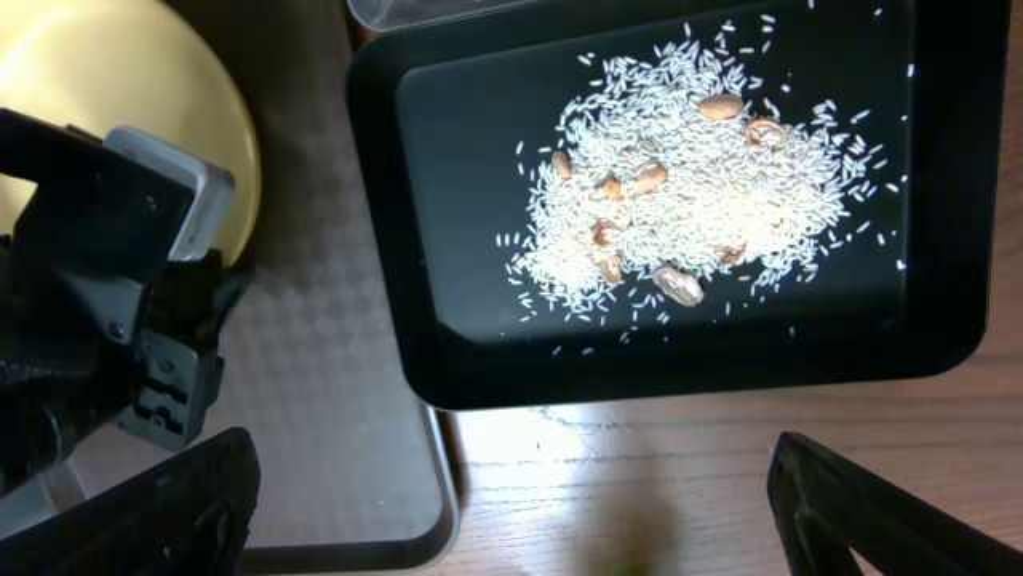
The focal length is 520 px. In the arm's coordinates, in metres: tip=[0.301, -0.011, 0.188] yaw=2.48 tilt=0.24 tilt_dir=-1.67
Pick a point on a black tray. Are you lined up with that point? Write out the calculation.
Black tray: pixel (464, 85)
Where the gripper would land: (554, 268)
Error right in the picture ≈ -0.049 m
Error up in the picture ≈ 0.095 m
Picture right, in the arm's axes = (cos(yaw), sin(yaw)) = (cos(2.48), sin(2.48)) = (-0.789, 0.614)
Picture up, in the arm's axes = (-sin(yaw), cos(yaw)) = (-0.614, -0.789)
Move = error right × picture right + error up × picture up = -0.049 × (-0.789, 0.614) + 0.095 × (-0.614, -0.789) = (-0.020, -0.105) m
Target = tip + move = (0.301, -0.011) + (-0.020, -0.105) = (0.281, -0.116) m
Length of the move = √((-0.020)² + (-0.105)²) = 0.107 m
Lined up (within 0.02 m)? 0.107 ≥ 0.02, so no
